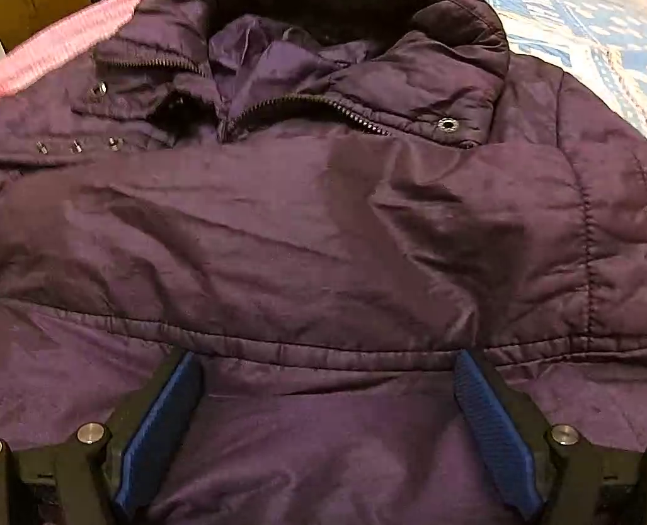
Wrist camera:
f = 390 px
Checking the spot at pixel (138,408) against the spot at pixel (224,214), the one with less depth is the spot at pixel (138,408).
Measured from the camera, the spot at pixel (421,370) is 106 mm away.
Subtracting the depth of the spot at pixel (307,172) from that of the spot at pixel (157,129) gives 56 mm.
Comparing how far the spot at pixel (138,45) and the spot at pixel (63,58) are from the camera, the nearer is the spot at pixel (138,45).
